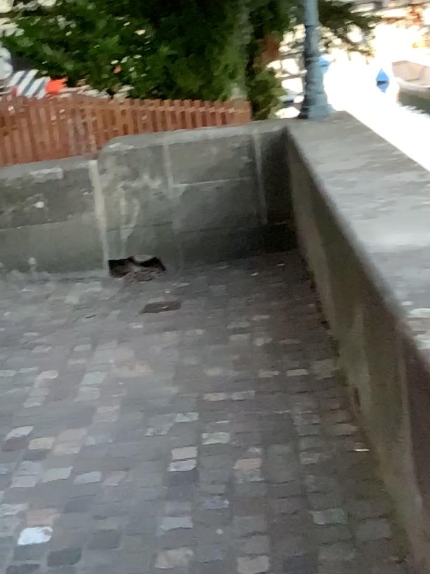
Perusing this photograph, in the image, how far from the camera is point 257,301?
16.5 ft

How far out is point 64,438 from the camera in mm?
3481

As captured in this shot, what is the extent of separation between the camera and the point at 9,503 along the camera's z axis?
3014mm

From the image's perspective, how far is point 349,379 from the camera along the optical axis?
3603 millimetres

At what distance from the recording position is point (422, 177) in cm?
370

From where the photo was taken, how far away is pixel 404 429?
2.54 meters

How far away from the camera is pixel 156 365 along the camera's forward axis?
4.21m

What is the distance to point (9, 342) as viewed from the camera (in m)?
4.72

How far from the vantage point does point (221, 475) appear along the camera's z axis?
308 centimetres
